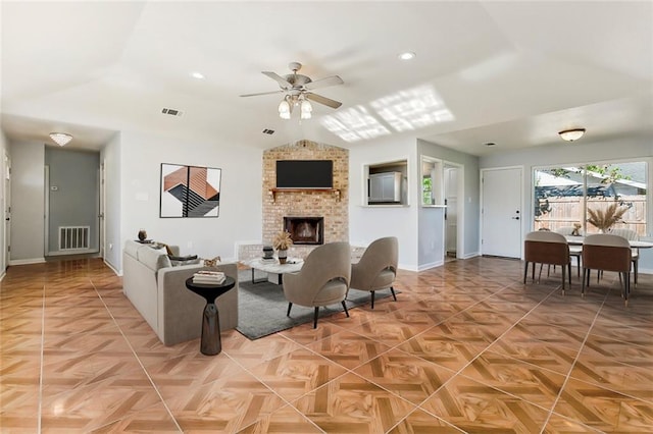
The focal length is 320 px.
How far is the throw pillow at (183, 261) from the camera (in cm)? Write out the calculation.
Edge pixels: (170, 261), (200, 260)
Real span: about 30.2 cm
Span in pixels = sqrt((200 - 170)^2 + (261 - 260)^2) = 30 px
Depth = focal length * real span / span in pixels = 320 * 30.2 / 30 = 322.1 cm
